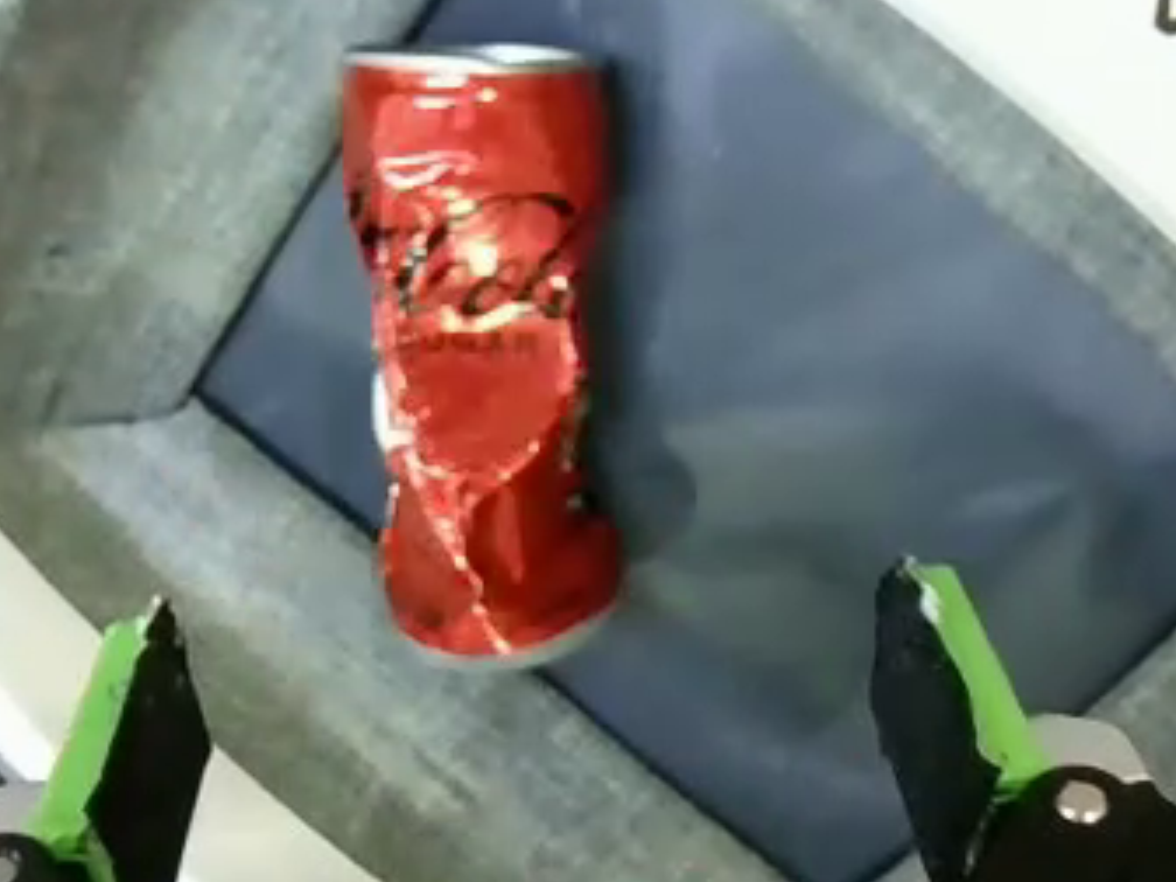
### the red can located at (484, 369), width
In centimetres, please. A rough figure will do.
4

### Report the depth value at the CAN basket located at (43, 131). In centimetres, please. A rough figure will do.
25

